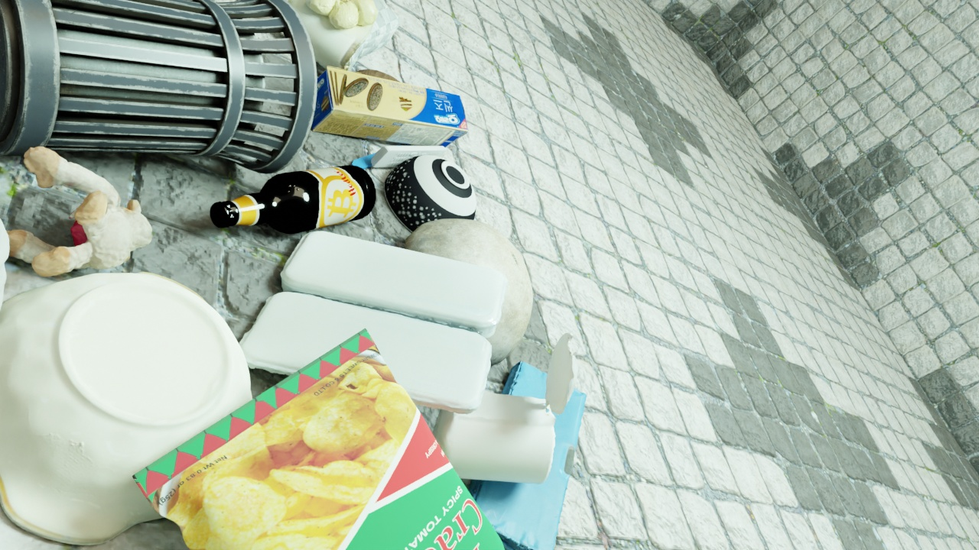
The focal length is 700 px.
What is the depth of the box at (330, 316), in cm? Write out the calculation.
Edge pixels: (265, 301), (492, 352)
True size across the view ~ 20.9 cm
Size in the image = sqrt((492 - 265)**2 + (352 - 301)**2) = 233 px
Depth = focal length * true size / size in the image = 700 * 20.9 / 233 = 62.8 cm
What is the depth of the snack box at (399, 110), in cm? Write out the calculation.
Edge pixels: (315, 101), (467, 124)
True size across the view ~ 19.1 cm
Size in the image = sqrt((467 - 315)**2 + (124 - 101)**2) = 154 px
Depth = focal length * true size / size in the image = 700 * 19.1 / 154 = 86.8 cm
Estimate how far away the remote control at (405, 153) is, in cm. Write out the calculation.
Edge pixels: (372, 156), (451, 157)
True size across the view ~ 10.0 cm
Size in the image = sqrt((451 - 372)**2 + (157 - 156)**2) = 79 px
Depth = focal length * true size / size in the image = 700 * 10.0 / 79 = 88.6 cm
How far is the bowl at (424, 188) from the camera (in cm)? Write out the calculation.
Edge pixels: (385, 194), (474, 194)
True size across the view ~ 11.0 cm
Size in the image = 474 - 385 = 89 px
Depth = focal length * true size / size in the image = 700 * 11.0 / 89 = 86.5 cm
